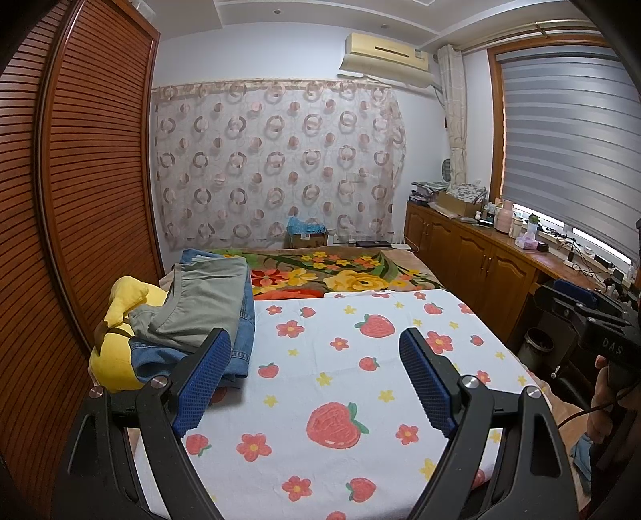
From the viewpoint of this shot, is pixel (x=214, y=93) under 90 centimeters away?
nope
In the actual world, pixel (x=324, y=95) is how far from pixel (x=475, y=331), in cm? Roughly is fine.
209 centimeters
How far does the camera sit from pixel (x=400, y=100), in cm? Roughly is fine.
182 centimeters
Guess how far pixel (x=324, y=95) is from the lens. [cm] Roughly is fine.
174 centimeters
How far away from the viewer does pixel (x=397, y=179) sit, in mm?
2117 millimeters
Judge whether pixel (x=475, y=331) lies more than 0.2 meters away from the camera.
yep
